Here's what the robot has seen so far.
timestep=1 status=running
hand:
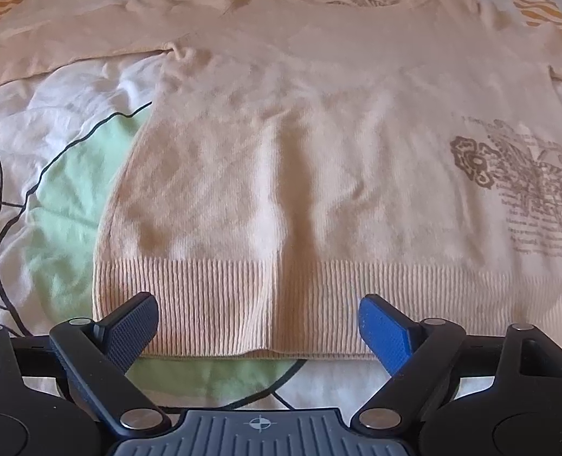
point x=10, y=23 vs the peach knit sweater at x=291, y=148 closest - The peach knit sweater at x=291, y=148.
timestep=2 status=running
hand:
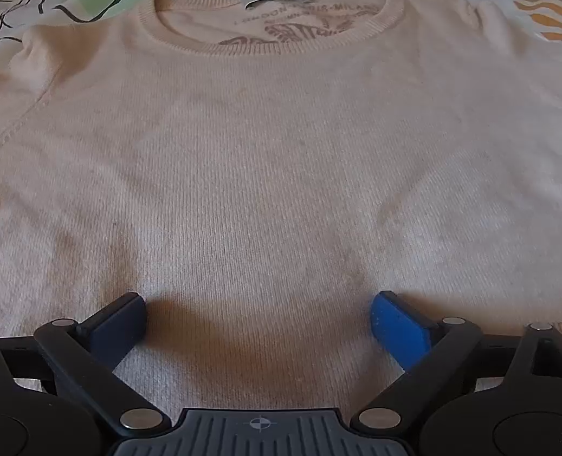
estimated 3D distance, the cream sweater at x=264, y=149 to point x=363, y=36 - 117 millimeters.
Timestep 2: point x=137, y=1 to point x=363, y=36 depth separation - 58 millimeters.
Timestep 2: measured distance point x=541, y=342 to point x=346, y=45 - 199 millimeters.
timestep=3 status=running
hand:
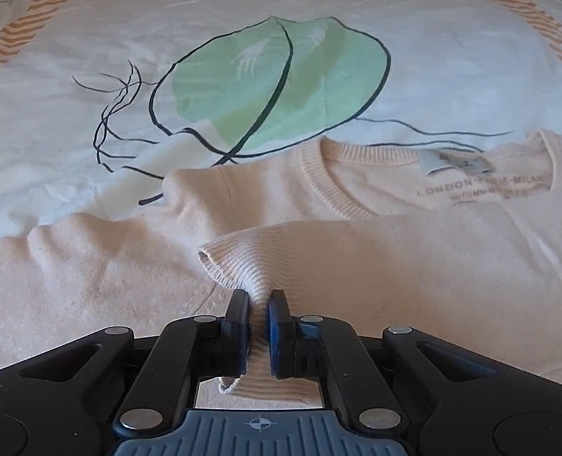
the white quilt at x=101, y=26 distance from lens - 487 millimeters.
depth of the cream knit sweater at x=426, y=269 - 202 millimeters.
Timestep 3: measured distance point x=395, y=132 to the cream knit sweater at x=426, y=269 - 126 millimeters.
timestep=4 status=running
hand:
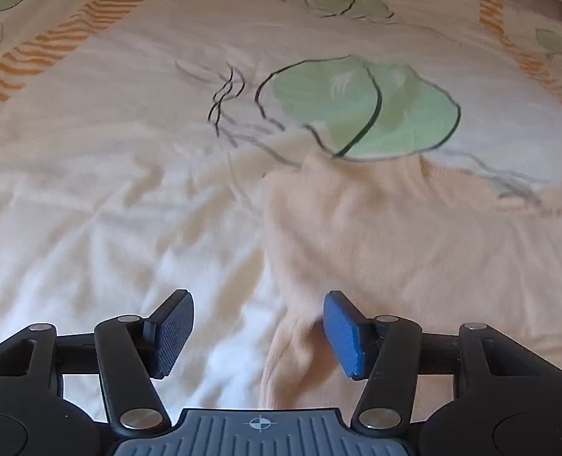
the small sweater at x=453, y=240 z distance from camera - 263 millimeters.
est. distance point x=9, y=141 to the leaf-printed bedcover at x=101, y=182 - 121 millimeters.
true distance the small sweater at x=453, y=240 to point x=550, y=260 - 83 millimeters.
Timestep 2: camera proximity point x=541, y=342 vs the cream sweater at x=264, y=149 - Point x=541, y=342.
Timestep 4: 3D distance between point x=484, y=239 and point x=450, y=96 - 278 millimeters.
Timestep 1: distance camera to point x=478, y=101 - 312 millimeters.
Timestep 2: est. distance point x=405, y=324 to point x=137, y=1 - 323 millimeters.
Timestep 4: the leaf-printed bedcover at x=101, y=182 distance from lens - 267 millimeters.
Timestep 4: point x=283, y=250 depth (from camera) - 237 millimeters.
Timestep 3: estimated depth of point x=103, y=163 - 286 millimeters.
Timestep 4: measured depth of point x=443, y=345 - 94 millimeters.
